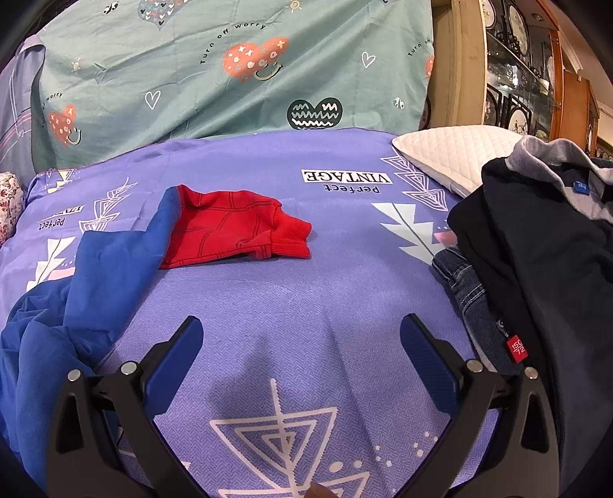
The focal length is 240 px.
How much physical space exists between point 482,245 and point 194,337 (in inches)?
9.94

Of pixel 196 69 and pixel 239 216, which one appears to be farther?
pixel 196 69

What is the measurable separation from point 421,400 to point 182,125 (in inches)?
25.93

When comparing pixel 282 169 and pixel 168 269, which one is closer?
pixel 168 269

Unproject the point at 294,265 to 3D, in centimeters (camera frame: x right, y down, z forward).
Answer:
(-1.0, 1.7, 25.1)

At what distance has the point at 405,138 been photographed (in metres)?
0.482

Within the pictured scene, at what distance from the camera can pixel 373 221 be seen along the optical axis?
12.90 inches

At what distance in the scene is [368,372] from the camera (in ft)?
0.519

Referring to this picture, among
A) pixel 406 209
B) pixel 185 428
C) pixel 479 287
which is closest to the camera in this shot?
pixel 185 428

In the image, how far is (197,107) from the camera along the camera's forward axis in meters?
0.441

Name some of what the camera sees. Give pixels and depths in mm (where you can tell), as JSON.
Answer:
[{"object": "wooden cabinet", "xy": [536, 76]}, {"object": "blue pants", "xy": [87, 276]}, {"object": "white quilted pillow", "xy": [455, 153], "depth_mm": 362}]

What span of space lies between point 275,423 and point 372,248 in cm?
22.2

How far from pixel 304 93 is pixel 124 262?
552 millimetres

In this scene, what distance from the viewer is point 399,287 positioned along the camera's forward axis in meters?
0.232

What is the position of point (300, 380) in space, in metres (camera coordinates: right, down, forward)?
(-0.002, 0.095, 0.152)

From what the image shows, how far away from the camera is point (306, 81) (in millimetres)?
481

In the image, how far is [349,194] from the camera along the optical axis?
0.377 m

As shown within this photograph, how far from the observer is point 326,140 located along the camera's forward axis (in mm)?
482
